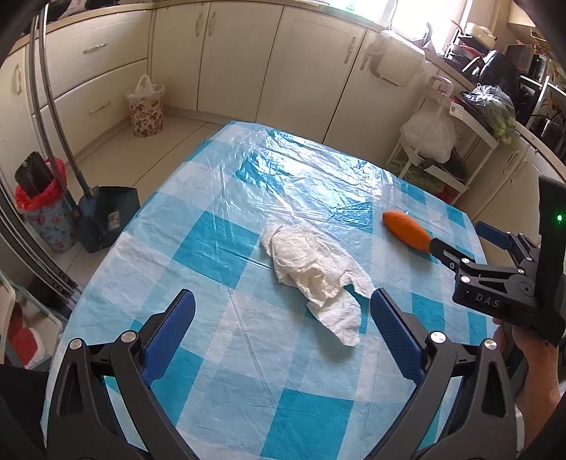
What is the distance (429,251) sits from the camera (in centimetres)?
22.0

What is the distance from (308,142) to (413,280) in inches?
9.64

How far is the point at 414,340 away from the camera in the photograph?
0.065m

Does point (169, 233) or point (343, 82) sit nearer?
point (169, 233)

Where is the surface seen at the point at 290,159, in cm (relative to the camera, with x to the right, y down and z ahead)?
(1.2, -9.3, 27.6)

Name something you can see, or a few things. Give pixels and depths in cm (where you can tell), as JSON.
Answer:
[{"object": "blue-and-white checked plastic tablecloth", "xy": [212, 241], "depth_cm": 17.6}, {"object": "red-lined floral bin", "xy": [46, 212]}, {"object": "white bag", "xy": [145, 90], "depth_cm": 75.1}, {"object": "crumpled white paper towel", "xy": [315, 269], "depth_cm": 16.4}, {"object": "blue dustpan", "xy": [106, 219], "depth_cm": 58.0}]

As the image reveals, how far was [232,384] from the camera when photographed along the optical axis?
11.2 cm

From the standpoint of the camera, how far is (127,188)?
68.5 cm

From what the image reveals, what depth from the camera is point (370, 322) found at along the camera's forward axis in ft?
0.535

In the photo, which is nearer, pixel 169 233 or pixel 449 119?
pixel 169 233

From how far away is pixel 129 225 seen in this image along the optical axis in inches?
6.32

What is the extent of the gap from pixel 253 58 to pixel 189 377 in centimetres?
113.2

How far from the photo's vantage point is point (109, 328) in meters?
0.105

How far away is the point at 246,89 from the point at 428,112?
84.6 cm

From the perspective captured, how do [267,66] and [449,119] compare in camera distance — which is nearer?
[449,119]

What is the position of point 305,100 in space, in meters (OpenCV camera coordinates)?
(0.112, -0.615, 0.904)

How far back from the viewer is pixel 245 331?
0.138 meters

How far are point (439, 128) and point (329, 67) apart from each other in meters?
0.535
